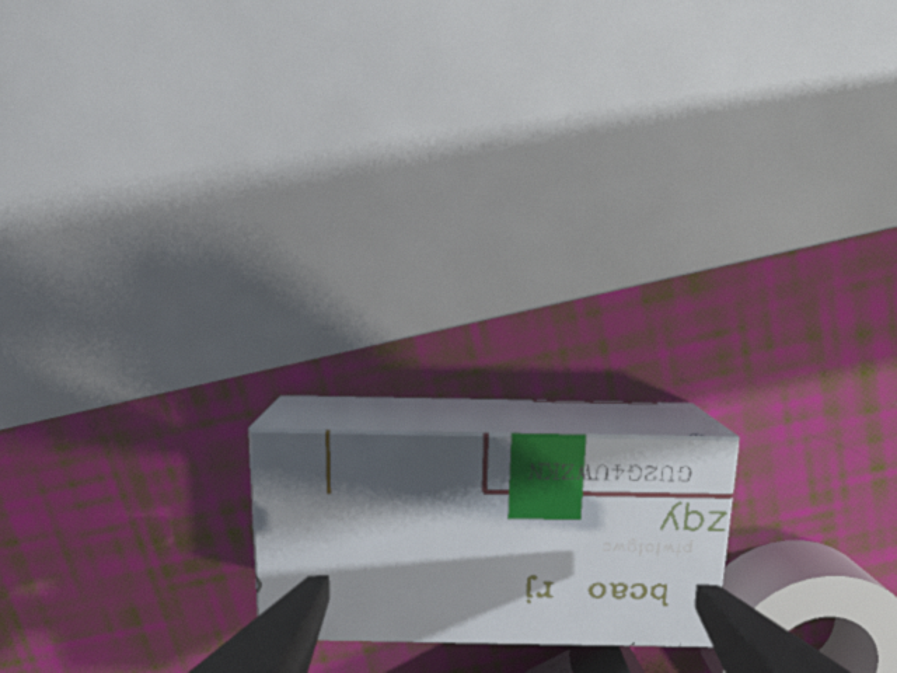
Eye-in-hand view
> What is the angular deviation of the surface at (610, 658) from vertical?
1°
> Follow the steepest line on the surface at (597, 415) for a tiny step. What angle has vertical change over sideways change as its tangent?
90°
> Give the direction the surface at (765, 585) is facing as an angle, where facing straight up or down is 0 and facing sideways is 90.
90°
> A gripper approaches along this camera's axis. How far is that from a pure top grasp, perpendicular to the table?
11°
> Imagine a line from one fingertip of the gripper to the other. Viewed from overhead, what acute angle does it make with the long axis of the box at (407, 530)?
1°
